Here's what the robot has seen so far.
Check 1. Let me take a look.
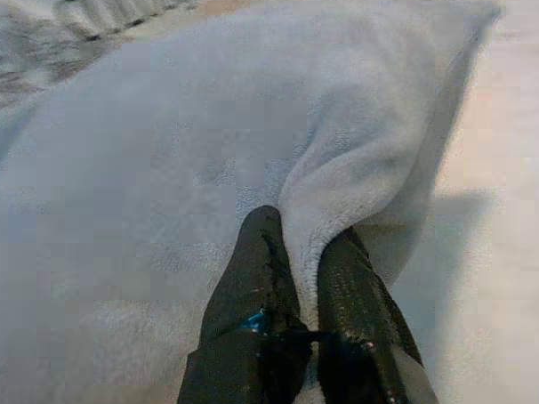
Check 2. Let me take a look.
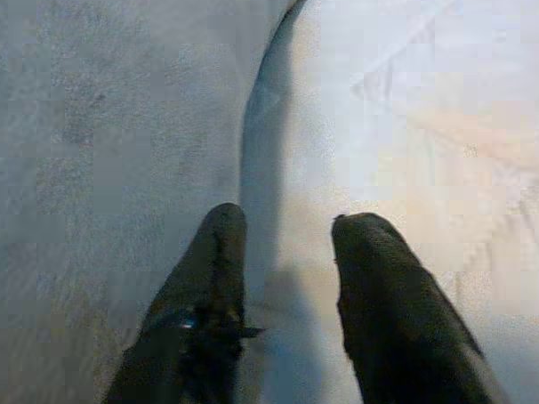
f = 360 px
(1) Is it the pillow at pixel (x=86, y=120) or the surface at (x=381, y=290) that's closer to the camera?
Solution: The surface at (x=381, y=290)
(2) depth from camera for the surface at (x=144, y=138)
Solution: 106 millimetres
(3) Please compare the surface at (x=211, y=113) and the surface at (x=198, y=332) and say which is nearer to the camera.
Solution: The surface at (x=198, y=332)
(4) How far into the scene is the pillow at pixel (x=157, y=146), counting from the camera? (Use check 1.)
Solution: 126 millimetres
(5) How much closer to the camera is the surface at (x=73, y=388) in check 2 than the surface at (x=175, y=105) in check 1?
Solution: 59 millimetres
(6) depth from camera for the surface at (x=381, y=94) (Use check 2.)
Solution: 214 millimetres
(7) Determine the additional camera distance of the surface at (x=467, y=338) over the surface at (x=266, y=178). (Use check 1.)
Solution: 146 millimetres
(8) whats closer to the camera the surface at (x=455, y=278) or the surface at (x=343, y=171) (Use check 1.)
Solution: The surface at (x=343, y=171)
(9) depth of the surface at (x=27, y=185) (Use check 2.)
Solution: 80 millimetres
